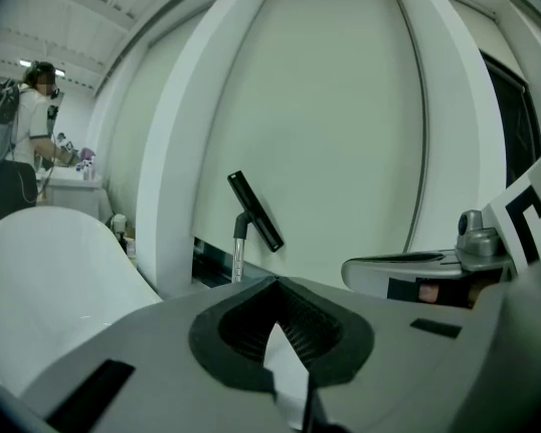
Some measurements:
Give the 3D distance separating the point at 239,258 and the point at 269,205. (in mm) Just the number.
189
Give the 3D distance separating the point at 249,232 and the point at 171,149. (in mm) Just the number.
428
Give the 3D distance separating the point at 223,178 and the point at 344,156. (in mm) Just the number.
433
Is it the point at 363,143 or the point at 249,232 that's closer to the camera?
point at 363,143
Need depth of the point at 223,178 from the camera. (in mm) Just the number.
564
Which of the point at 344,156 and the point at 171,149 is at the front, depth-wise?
point at 344,156
